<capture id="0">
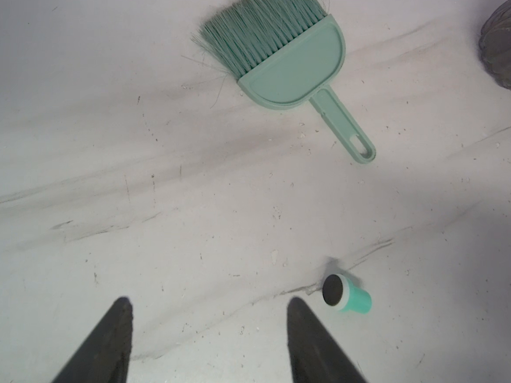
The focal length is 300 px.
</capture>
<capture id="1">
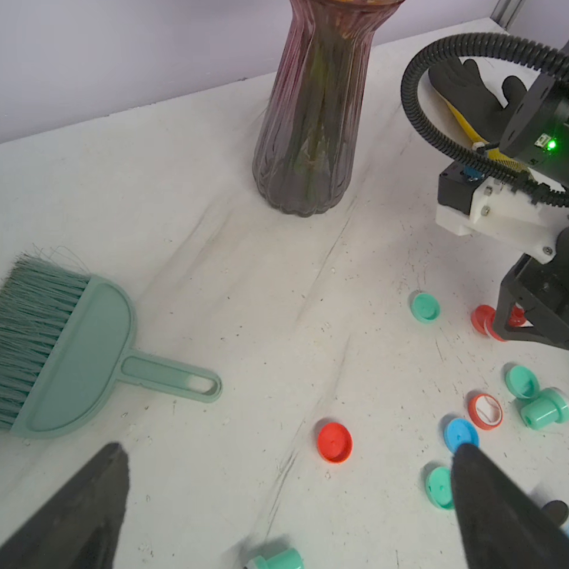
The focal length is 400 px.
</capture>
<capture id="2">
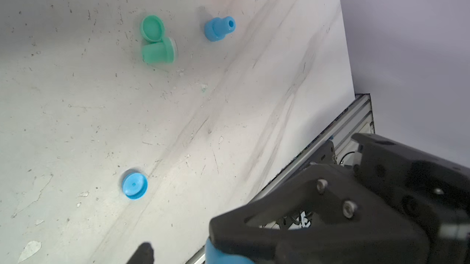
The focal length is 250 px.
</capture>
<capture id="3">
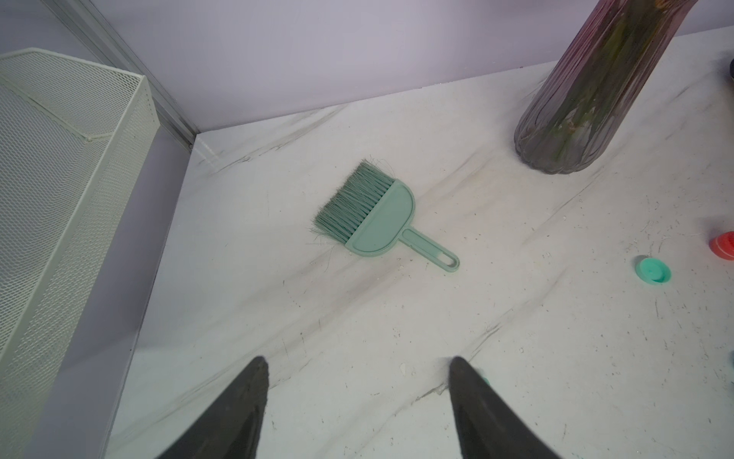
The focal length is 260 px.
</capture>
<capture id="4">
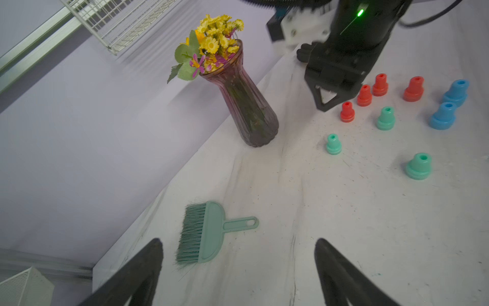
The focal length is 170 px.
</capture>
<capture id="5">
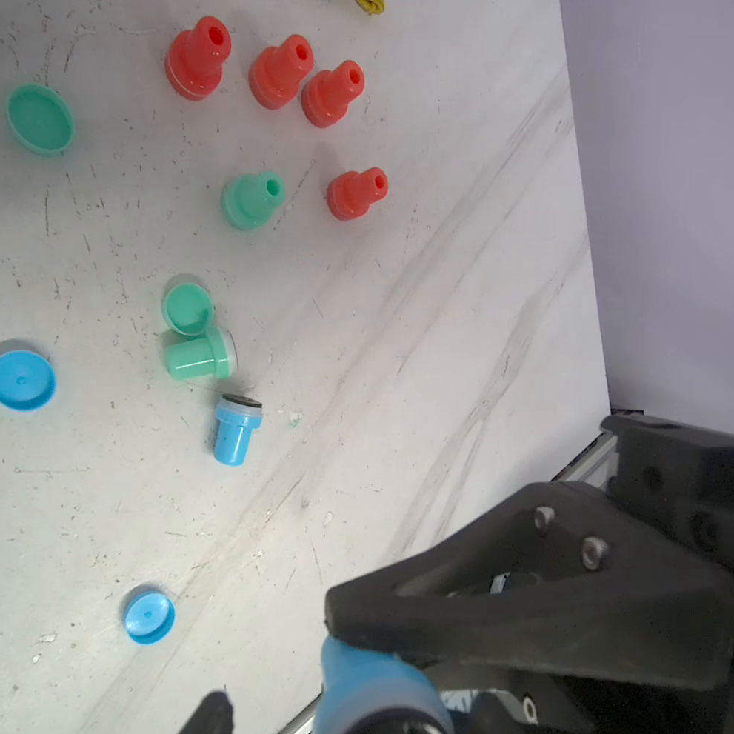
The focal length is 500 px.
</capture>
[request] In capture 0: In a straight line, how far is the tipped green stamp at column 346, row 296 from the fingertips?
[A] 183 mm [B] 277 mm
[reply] A
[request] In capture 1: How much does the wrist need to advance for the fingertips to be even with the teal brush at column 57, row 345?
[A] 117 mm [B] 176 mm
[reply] B
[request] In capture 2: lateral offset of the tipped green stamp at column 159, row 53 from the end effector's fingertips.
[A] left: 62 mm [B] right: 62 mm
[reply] A
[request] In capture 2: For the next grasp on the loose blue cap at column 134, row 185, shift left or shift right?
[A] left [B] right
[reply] A
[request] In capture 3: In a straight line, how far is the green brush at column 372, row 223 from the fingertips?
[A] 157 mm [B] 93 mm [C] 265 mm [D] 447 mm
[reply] C
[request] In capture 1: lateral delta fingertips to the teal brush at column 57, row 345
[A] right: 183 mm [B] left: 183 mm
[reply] B
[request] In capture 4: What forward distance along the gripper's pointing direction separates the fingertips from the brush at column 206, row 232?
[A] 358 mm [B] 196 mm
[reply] B
